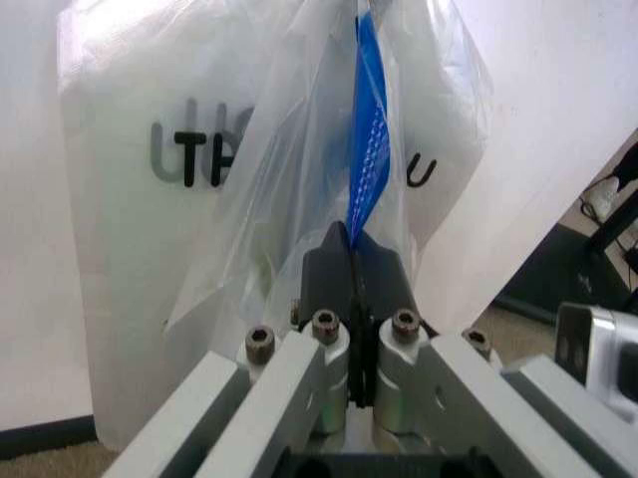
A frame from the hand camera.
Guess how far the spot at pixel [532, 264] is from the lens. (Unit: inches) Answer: about 43.3 inches
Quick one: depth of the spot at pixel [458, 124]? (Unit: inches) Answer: about 11.8 inches
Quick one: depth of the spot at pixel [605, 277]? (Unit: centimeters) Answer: about 121.7 centimeters
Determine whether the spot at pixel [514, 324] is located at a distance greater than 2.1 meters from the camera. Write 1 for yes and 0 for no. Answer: 0
